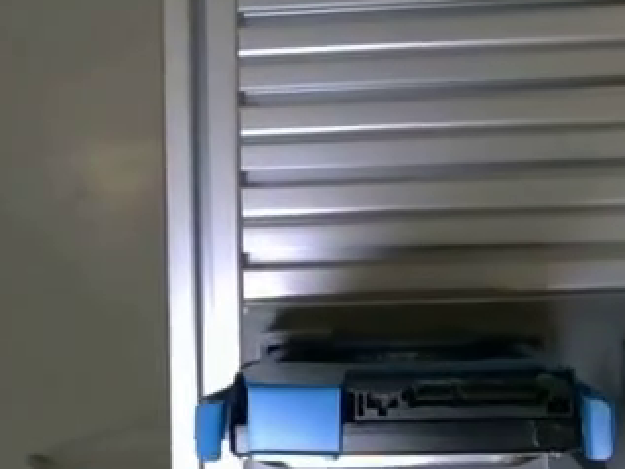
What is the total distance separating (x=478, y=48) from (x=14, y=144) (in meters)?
1.090

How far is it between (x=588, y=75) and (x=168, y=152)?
0.685 ft

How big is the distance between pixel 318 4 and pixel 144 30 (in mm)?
964

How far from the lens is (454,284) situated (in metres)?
0.370

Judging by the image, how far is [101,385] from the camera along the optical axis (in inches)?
49.37

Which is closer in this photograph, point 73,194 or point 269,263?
point 269,263

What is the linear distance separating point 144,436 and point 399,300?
3.156ft

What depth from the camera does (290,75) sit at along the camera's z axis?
0.385 metres

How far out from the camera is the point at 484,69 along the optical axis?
37.4 cm

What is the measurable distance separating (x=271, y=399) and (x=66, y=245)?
3.705ft

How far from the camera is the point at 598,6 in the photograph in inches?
14.53

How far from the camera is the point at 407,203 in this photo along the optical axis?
375mm

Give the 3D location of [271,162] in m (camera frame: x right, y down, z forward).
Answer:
(-0.020, -0.035, 0.384)

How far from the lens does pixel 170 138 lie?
39.0 centimetres

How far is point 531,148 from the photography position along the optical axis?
1.212 ft

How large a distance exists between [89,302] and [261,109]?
37.63 inches

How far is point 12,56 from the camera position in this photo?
4.311 feet

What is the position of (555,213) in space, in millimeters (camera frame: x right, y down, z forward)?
(117, -10, 367)

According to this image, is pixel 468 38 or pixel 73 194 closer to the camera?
pixel 468 38

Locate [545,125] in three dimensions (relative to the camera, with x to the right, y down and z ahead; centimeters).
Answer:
(11.3, -5.3, 37.0)

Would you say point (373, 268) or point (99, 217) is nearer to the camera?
point (373, 268)
